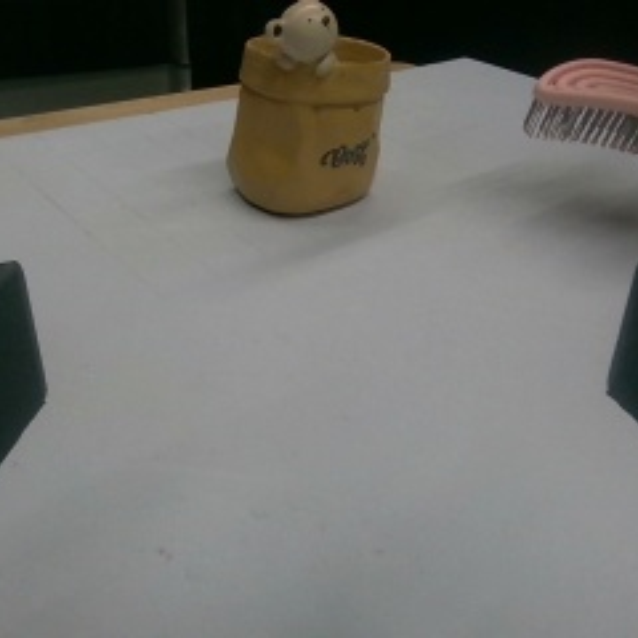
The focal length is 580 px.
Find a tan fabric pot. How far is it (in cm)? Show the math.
Location: (309, 123)
Endpoints: (294, 214), (316, 66)
Span in the image = sqrt((316 - 294)^2 + (214 - 66)^2) = 150 px
Real span ≈ 7.3 cm
Depth = focal length * real span / span in the image = 580 * 7.3 / 150 = 28.2 cm
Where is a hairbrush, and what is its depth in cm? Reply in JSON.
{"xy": [631, 118], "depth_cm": 29.4}
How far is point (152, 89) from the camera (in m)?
1.763
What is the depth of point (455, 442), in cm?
18.9
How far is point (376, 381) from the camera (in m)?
0.210
